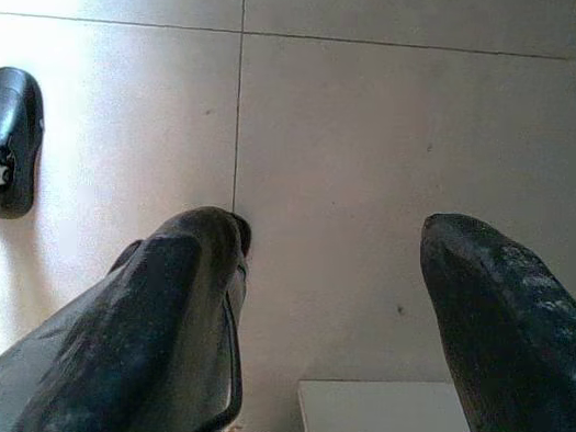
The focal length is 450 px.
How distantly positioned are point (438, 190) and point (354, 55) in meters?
0.22

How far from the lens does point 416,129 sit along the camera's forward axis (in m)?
0.62

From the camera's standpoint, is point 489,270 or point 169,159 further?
point 169,159

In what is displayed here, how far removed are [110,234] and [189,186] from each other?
125 mm

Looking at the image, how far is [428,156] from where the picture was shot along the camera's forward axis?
62.4cm

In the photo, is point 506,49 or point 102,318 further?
point 506,49

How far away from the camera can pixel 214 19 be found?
577 mm

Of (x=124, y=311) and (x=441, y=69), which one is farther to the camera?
(x=441, y=69)

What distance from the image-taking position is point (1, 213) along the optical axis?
58.2 centimetres

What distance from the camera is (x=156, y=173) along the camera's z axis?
598 mm

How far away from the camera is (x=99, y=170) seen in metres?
0.59

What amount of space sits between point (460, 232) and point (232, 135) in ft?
1.77

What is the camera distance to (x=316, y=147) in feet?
2.00

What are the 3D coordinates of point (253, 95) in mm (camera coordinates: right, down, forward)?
(-46, -161, 590)

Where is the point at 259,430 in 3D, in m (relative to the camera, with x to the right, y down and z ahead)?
(-0.042, 0.318, 0.671)

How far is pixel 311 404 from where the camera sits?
61.6 cm

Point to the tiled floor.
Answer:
[375,137]

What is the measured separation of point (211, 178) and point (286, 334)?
0.821 feet
